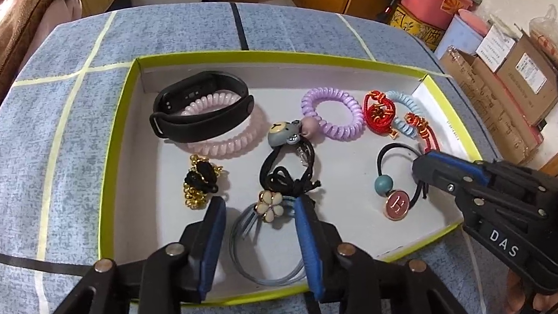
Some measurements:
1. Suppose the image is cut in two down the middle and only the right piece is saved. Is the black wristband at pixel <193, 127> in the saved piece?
No.
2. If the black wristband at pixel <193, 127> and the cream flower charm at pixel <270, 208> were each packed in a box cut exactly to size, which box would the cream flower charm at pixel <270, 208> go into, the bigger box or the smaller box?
The smaller box.
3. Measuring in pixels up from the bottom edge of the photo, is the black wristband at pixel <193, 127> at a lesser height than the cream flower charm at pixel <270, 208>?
No.
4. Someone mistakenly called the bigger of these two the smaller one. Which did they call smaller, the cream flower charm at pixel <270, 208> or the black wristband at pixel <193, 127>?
The black wristband.
